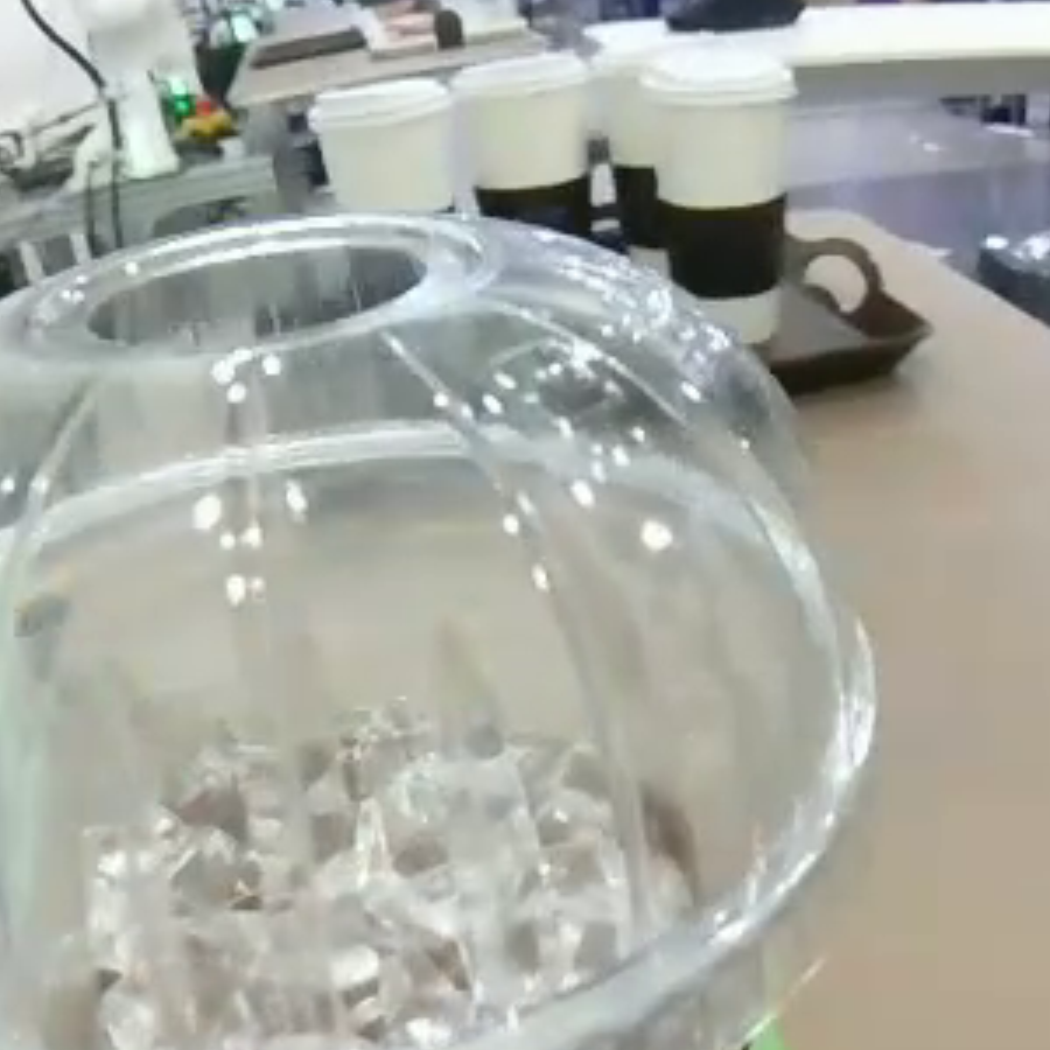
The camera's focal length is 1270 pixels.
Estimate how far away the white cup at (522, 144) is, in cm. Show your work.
Actual size ≈ 7.6 cm
Edge pixels: (465, 147), (584, 142)
Size in pixels = √((584 - 465)² + (147 - 142)²) = 119 px
Distance = focal length × actual size / size in pixels = 1270 × 7.6 / 119 = 81.1 cm
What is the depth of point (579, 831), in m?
0.095
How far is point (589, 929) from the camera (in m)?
0.094
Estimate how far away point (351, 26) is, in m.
2.585
